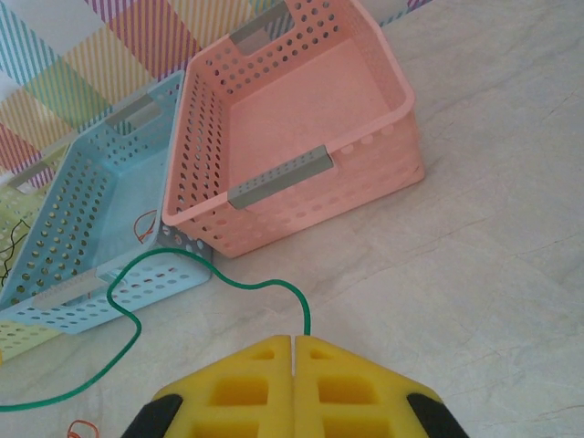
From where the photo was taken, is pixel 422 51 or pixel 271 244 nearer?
pixel 271 244

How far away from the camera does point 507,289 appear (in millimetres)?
216

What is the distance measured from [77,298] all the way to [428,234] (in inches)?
12.59

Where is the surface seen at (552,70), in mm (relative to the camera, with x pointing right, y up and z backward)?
(214, 121, -287)

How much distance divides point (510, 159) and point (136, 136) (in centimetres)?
47.2

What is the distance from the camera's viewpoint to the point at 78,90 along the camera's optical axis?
527 millimetres

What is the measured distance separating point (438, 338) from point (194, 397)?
0.197 meters

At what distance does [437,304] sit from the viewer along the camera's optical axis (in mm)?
231

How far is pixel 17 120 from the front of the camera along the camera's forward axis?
0.561 metres

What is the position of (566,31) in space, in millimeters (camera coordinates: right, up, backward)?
(236, 160, -302)

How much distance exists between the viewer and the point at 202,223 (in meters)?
0.284

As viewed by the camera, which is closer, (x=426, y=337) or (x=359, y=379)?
(x=359, y=379)

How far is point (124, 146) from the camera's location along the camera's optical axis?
0.532 metres

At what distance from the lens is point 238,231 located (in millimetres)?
305

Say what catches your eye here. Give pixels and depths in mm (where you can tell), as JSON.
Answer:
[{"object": "pink basket", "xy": [365, 174], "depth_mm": 269}, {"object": "blue basket", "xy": [92, 174], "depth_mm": 521}, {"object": "green cable", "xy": [159, 251]}]

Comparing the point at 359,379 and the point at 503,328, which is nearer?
the point at 359,379

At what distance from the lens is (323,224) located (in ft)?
1.032

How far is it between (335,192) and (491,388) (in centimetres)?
16.2
